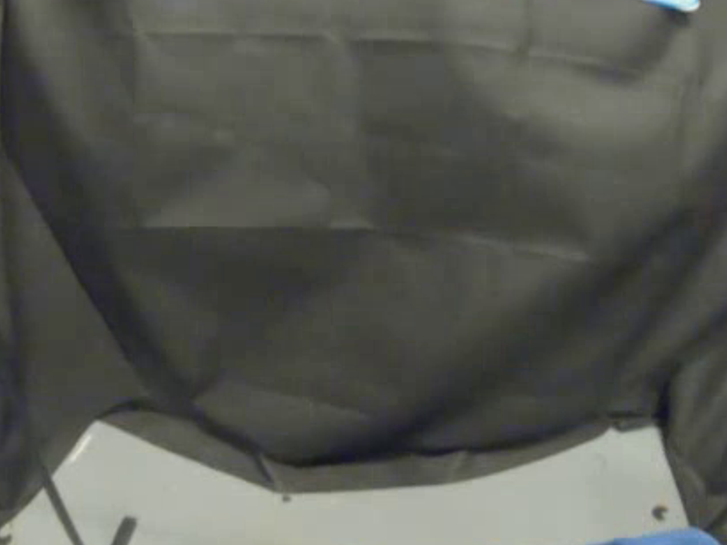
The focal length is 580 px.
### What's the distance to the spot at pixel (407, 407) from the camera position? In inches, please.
About 44.7 inches from the camera.

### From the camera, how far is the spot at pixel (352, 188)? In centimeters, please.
I'd estimate 91.5 centimeters.

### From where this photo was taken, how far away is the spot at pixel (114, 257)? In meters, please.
That's 0.975 meters.

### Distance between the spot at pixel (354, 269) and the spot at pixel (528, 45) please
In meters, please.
I'd say 0.521 meters.

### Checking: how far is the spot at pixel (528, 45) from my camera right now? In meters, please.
Maybe 0.808 meters.

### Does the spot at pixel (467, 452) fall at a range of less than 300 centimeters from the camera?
Yes

